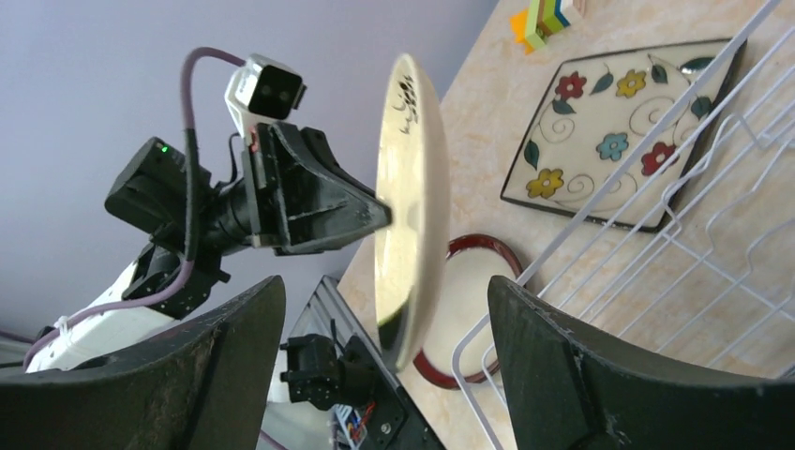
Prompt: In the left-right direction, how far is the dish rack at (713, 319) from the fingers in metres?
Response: right by 0.268 metres

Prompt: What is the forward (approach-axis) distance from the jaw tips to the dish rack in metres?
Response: 0.076 metres

